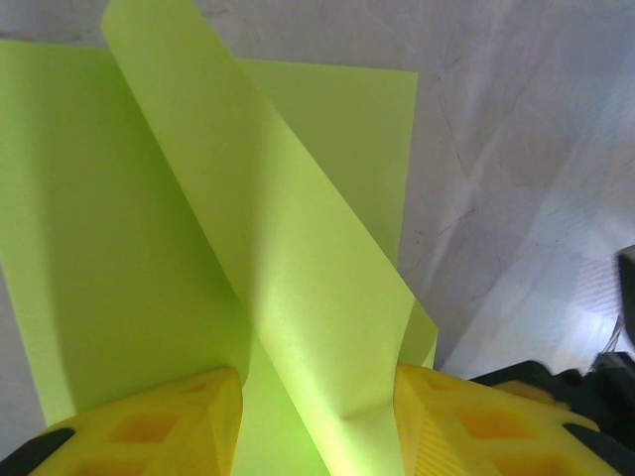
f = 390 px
Which lies at a shorter distance from the camera: pixel [592, 297] or pixel [257, 146]?
A. pixel [257, 146]
B. pixel [592, 297]
A. pixel [257, 146]

Between pixel [592, 297] and pixel [126, 395], how far is it?
A. 797mm
B. 425mm
C. 1496mm
D. 227mm
B. 425mm

Compute the depth of pixel [485, 19] in camera coordinates.
A. 121mm
B. 12mm
C. 56mm
D. 26mm
A. 121mm

please estimate depth for pixel [514, 418]
A. 119mm
B. 67mm
B. 67mm

What's the distance from my viewpoint to pixel [98, 372]?
A. 70mm
B. 17mm
C. 27mm
D. 43mm
A. 70mm

Between pixel [257, 146] and pixel [98, 372], what's the distance?
A. 110mm
B. 241mm
C. 531mm
D. 50mm
D. 50mm

Find the depth of pixel [126, 395].
A. 16mm
B. 75mm
C. 35mm
B. 75mm

distance camera pixel [96, 412]
A. 70mm
B. 121mm
A. 70mm

